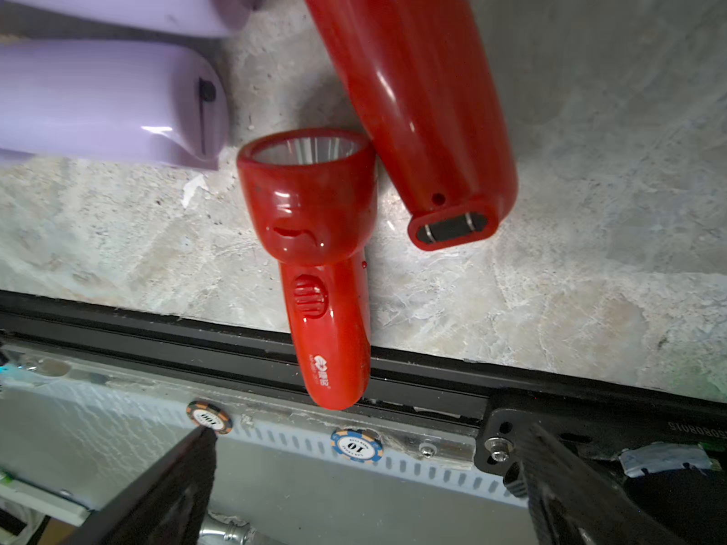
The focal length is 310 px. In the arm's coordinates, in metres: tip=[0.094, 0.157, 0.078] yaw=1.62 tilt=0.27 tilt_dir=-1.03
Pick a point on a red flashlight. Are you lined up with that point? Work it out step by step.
Red flashlight: pixel (309, 184)
Spot straight below the gripper: (397, 291)
Offset right in the picture ≈ -0.025 m
Offset up in the picture ≈ 0.064 m
Picture right, in the arm's axes = (cos(yaw), sin(yaw)) = (cos(1.62), sin(1.62)) = (-0.049, 0.999)
Picture up, in the arm's axes = (-sin(yaw), cos(yaw)) = (-0.999, -0.049)
Move = offset right × picture right + offset up × picture up = -0.025 × (-0.049, 0.999) + 0.064 × (-0.999, -0.049) = (-0.063, -0.028) m
New position = tip + move = (0.094, 0.157) + (-0.063, -0.028) = (0.031, 0.129) m
Length of the move = √((-0.063)² + (-0.028)²) = 0.069 m
Lined up (within 0.02 m)? 0.069 ≥ 0.02, so no
